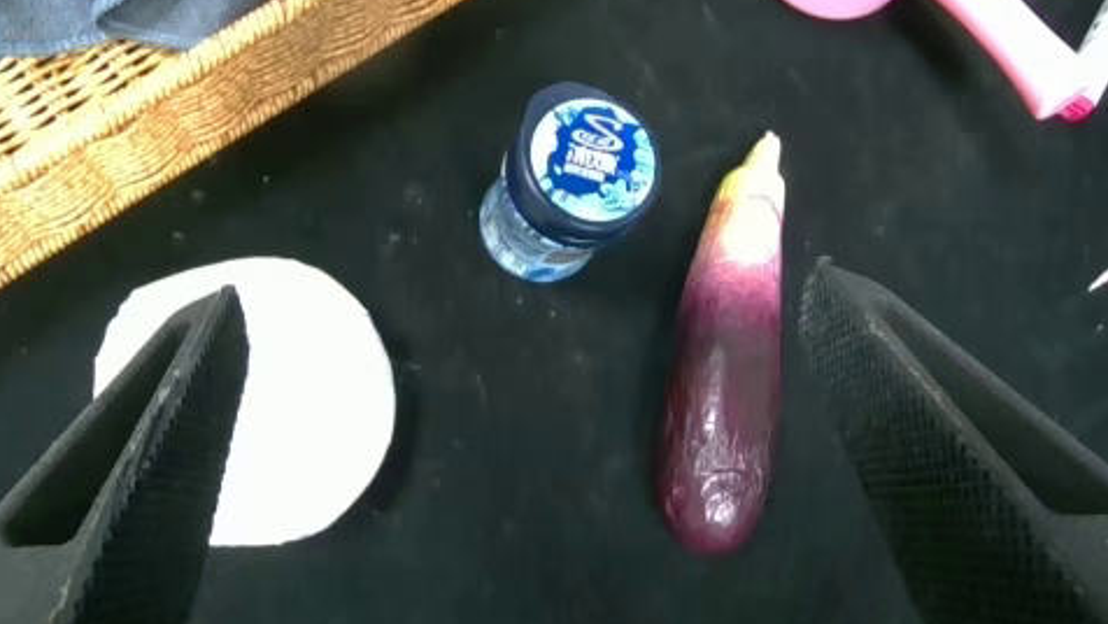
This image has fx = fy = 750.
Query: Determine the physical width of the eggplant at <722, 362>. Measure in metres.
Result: 0.036 m
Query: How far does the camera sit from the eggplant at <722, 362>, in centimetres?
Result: 26.9 cm
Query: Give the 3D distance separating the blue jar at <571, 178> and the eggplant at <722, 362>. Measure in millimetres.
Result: 94 mm
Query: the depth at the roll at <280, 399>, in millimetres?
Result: 266 mm
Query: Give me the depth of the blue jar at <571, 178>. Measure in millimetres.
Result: 226 mm
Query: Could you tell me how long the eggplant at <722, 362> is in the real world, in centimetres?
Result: 16.3 cm
